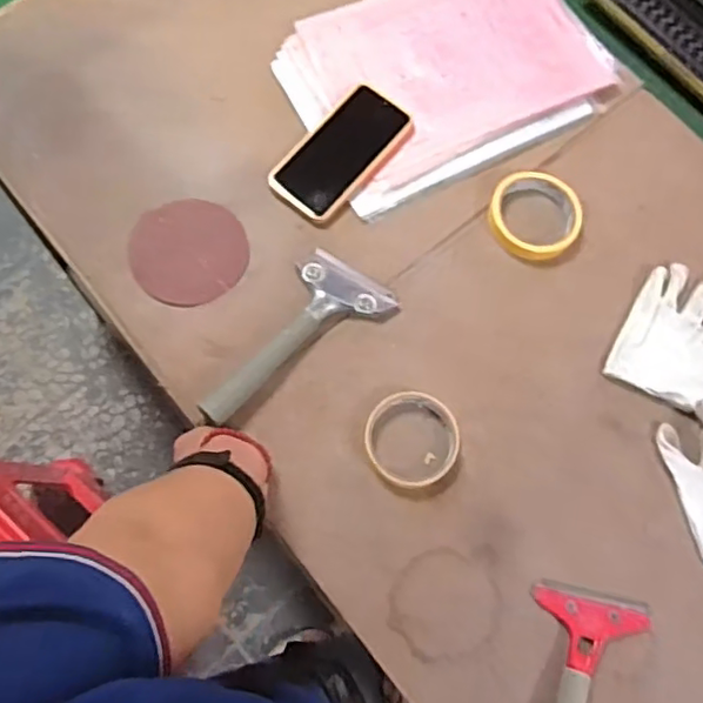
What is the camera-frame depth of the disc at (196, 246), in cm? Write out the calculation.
Edges: (127, 252), (249, 252)
Physical size across the view ≈ 12.1 cm
Size in the image = 249 - 127 = 122 px
Focal length ≈ 700 px
Distance from the camera = focal length * physical size / size in the image = 700 * 12.1 / 122 = 69.4 cm
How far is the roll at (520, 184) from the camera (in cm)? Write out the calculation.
Edges: (487, 216), (583, 216)
Physical size across the view ≈ 10.0 cm
Size in the image = 583 - 487 = 96 px
Distance from the camera = focal length * physical size / size in the image = 700 * 10.0 / 96 = 72.9 cm
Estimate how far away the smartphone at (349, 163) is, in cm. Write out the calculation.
Edges: (389, 100), (289, 206)
Physical size across the view ≈ 15.4 cm
Size in the image = sqrt((389 - 289)^2 + (206 - 100)^2) = 146 px
Distance from the camera = focal length * physical size / size in the image = 700 * 15.4 / 146 = 73.8 cm
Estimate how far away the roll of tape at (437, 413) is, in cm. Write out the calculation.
Edges: (412, 391), (412, 491)
Physical size across the view ≈ 9.2 cm
Size in the image = 491 - 391 = 100 px
Distance from the camera = focal length * physical size / size in the image = 700 * 9.2 / 100 = 64.4 cm
